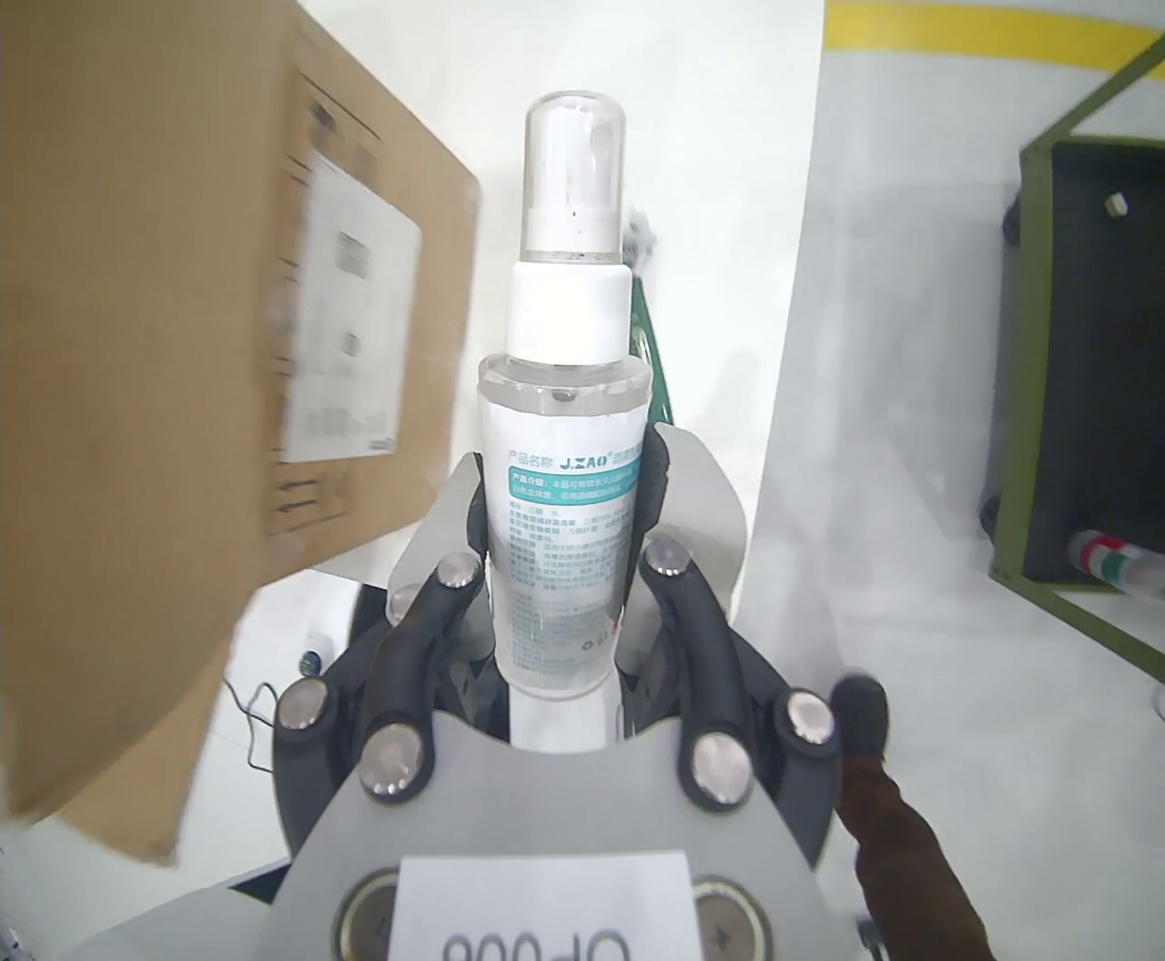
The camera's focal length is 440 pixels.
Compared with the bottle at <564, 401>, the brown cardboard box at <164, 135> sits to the left in the photo.
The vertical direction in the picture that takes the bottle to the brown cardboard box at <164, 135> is up.
